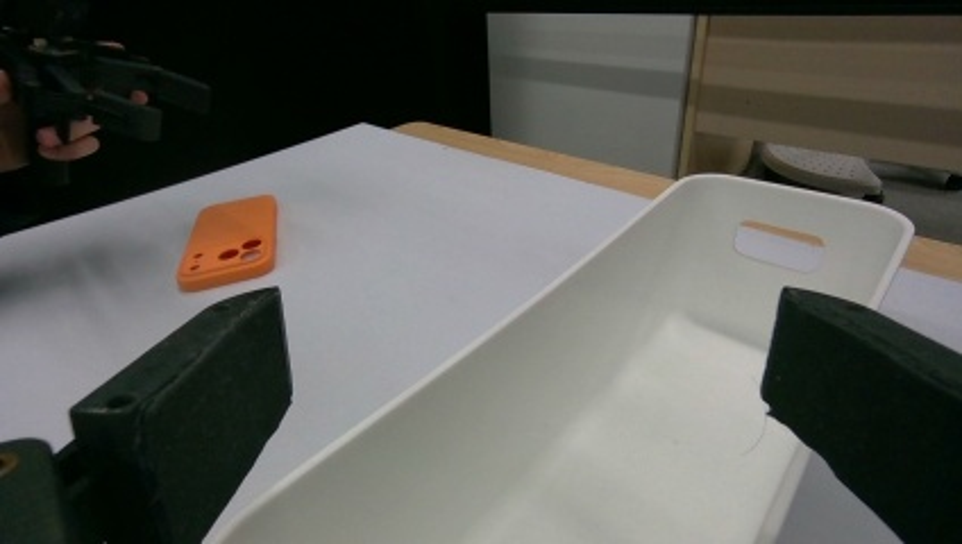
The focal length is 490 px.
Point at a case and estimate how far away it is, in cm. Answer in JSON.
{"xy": [228, 241], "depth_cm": 42.9}
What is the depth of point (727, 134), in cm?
139.9
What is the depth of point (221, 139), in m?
1.062
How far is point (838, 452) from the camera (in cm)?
6.6
